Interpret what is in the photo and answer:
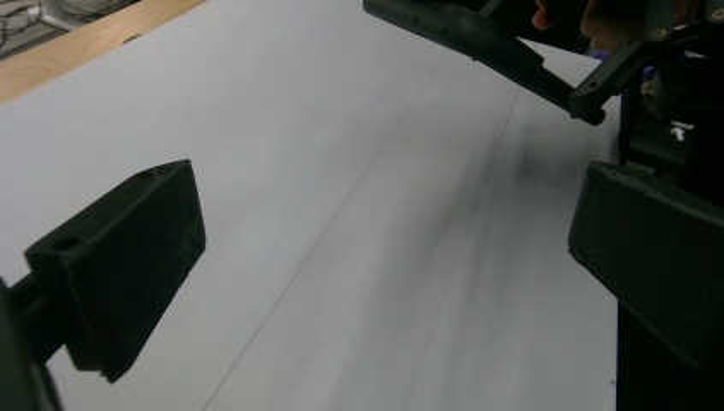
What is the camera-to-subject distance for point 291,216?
26.9cm

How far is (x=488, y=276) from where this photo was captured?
0.254m

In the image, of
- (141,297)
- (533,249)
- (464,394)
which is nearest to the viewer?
(141,297)

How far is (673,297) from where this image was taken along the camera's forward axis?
65 millimetres

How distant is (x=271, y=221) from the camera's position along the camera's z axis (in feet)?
0.867

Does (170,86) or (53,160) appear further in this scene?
(170,86)

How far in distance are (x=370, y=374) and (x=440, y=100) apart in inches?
10.93

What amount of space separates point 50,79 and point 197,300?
32.2 centimetres

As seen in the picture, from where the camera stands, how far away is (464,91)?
0.394 meters

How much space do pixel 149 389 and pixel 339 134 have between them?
230 mm

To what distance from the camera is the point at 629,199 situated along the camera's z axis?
0.239 feet

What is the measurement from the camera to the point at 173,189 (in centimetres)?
7.8

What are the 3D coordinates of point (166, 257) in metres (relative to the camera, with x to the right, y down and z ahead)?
(-0.040, 0.011, 0.075)

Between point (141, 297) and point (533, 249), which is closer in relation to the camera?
point (141, 297)

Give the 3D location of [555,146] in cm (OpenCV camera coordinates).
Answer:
(18.4, -5.6, 35.1)

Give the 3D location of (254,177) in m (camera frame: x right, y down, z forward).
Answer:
(-0.084, -0.022, 0.289)

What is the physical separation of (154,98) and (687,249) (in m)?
0.382

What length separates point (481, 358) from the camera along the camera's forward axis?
218 mm

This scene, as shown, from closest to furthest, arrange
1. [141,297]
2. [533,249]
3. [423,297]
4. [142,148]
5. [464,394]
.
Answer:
[141,297] < [464,394] < [423,297] < [533,249] < [142,148]

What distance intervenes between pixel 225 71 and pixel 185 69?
0.127ft

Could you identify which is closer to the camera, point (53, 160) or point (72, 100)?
point (53, 160)

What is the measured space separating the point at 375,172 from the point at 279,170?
7.7 centimetres

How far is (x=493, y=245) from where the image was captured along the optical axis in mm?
271
